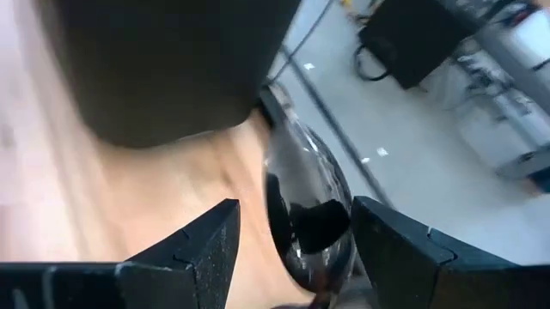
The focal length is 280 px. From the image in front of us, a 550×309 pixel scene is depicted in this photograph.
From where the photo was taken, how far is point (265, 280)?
0.22m

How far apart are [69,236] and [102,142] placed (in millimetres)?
76

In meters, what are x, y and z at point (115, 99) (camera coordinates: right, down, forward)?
(-0.099, -0.036, 0.175)

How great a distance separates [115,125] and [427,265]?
0.21 m

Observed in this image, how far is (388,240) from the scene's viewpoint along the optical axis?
0.265 ft

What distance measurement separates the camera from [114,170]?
21.9 cm

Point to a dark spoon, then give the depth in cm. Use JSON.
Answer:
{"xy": [307, 214], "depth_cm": 10.5}

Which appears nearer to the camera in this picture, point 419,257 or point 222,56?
point 419,257

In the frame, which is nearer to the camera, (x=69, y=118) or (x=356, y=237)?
(x=356, y=237)

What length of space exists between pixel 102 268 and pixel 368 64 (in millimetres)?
2264

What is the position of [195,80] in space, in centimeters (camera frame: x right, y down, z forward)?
(-5.1, -5.1, 18.5)

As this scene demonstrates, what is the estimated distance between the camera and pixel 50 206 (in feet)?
0.62

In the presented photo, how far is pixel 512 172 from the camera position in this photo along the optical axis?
2.11 m

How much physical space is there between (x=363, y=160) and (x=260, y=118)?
1.35m

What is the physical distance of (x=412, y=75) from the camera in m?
2.02

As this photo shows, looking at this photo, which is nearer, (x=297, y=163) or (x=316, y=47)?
(x=297, y=163)

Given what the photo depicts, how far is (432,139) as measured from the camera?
6.329 feet

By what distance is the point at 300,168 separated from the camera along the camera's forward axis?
0.11 meters
